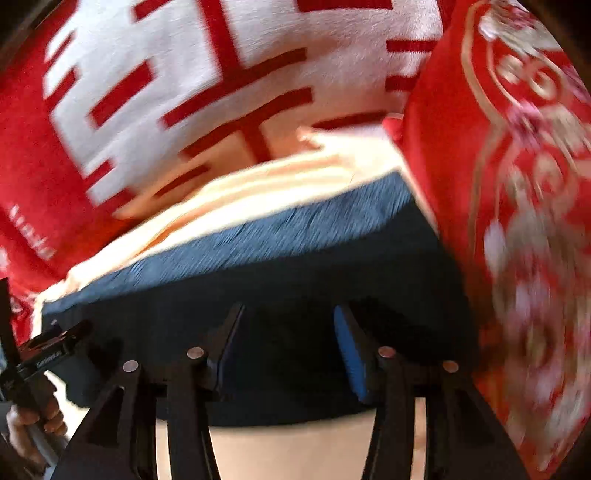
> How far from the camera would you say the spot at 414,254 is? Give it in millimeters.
141
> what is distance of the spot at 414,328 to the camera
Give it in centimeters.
11.9
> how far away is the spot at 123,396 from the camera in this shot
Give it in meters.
0.048
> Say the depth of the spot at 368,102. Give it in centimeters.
15.3
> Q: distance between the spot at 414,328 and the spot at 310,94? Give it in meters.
0.180
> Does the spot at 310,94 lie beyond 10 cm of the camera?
Yes
